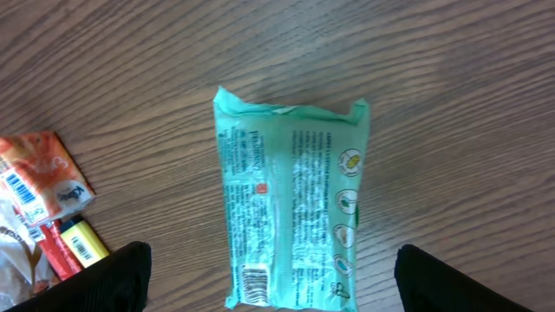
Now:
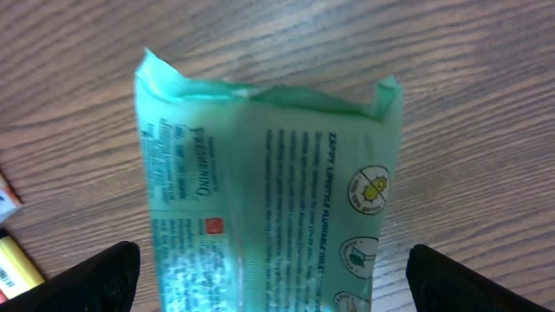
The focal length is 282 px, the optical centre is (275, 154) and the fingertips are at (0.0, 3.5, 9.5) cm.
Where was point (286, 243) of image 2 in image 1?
[304, 196]
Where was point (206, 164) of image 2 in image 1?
[258, 151]
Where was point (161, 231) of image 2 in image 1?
[230, 192]
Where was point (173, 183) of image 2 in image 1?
[238, 163]
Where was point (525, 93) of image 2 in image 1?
[475, 100]
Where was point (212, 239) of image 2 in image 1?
[260, 197]
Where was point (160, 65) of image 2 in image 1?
[228, 95]
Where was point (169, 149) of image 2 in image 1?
[237, 143]
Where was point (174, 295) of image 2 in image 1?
[237, 232]
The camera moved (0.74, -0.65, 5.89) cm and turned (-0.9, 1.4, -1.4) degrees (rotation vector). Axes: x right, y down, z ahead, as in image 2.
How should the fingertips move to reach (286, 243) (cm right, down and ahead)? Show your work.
Match in image 1: (304, 196)
Lens distortion: small
With the camera's turn undone = (304, 196) rotated by (0.9, -1.4, 1.4) degrees = (296, 192)
Parallax in y = 192 - 243 = -51 px
Pixels from centre = 192 - 154 = 38 px
Depth = (focal length · move down - pixels from centre · move ahead) / parallax = (282 · (-0.65) - 38 · 5.89) / (-51) = (-183.3 - 223.82) / (-51) = -407.12 / (-51) = 8.0 cm
Right of the camera = (x - centre x) · depth / focal length = (286 - 275) · 8.0 / 282 = 0.3 cm
Down from the camera = (y - centre y) · depth / focal length = (243 - 154) · 8.0 / 282 = 2.5 cm
From the fingertips = (right, down, depth) - fingertips = (0.3, 2.5, 8.0) - (0.0, 3.5, 9.5) = (0.3, -1.0, -1.5) cm
Would the fingertips close on that exact spot? maybe
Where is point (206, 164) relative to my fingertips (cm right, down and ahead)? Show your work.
Match in image 1: (258, 151)
Lens distortion: small
With the camera's turn undone = (258, 151) rotated by (0.9, -1.4, 1.4) degrees = (251, 146)
Parallax in x = 251 - 206 = 45 px
Pixels from centre = 251 - 275 = -24 px
Depth = (focal length · move right - pixels from centre · move ahead) / parallax = (282 · 0.74 - (-24) · 5.89) / 45 = (208.68 - (-141.36)) / 45 = 350.04 / 45 = 7.8 cm
Right of the camera = (x - centre x) · depth / focal length = (206 - 275) · 7.8 / 282 = -1.9 cm
Down from the camera = (y - centre y) · depth / focal length = (164 - 154) · 7.8 / 282 = 0.3 cm
From the fingertips = (right, down, depth) - fingertips = (-1.9, 0.3, 7.8) - (0.0, 3.5, 9.5) = (-1.9, -3.2, -1.7) cm
Would the fingertips close on that exact spot? no
